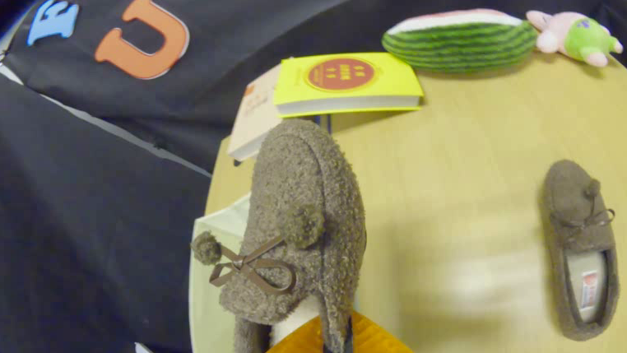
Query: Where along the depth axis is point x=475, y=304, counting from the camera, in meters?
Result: 0.233 meters
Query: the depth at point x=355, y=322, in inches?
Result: 4.3 inches
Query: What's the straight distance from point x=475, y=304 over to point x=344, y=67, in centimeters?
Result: 51.7 centimeters
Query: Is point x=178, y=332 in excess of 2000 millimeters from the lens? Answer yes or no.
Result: no
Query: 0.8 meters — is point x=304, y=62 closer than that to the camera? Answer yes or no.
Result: yes
